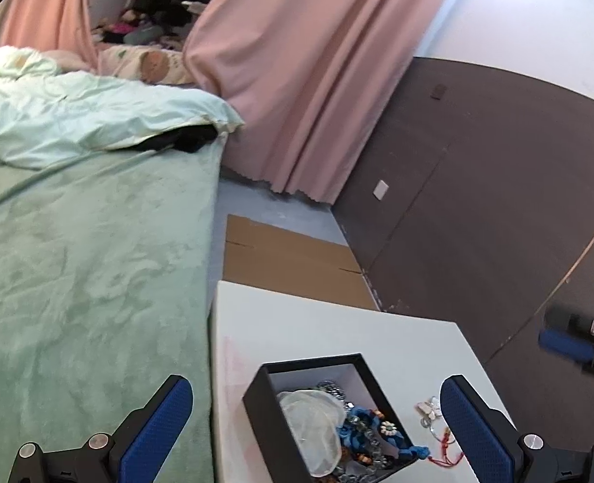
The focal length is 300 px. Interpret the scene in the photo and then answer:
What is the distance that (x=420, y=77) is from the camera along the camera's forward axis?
4.555 ft

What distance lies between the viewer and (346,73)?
1413 mm

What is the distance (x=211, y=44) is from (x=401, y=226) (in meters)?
1.272

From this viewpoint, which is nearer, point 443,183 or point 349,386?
point 349,386

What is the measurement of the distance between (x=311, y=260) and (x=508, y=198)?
0.882 metres

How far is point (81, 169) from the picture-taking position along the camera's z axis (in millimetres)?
433

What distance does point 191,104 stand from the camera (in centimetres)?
70.3

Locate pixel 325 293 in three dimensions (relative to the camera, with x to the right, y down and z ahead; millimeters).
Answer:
(115, 209, 1194)

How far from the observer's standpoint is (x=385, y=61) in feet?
4.601

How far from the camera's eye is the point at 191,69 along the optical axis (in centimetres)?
123.8

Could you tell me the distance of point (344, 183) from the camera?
6.162ft

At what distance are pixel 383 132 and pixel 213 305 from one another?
1583 millimetres

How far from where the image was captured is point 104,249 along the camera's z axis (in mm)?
314

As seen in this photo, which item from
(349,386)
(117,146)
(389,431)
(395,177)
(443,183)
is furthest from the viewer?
(395,177)

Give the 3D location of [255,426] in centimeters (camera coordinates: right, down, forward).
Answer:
(-3.6, 14.7, 20.5)

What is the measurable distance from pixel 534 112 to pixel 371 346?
3.283 feet

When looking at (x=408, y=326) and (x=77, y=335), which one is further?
(x=408, y=326)

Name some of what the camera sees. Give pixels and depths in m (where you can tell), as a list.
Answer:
- red string bracelet (445, 458)
- silver chain necklace (329, 386)
- pale pouch (312, 421): 0.197 m
- black open box (274, 458): 0.176 m
- dark panelled wall (506, 196): 0.797 m
- white table (312, 322): 0.357 m
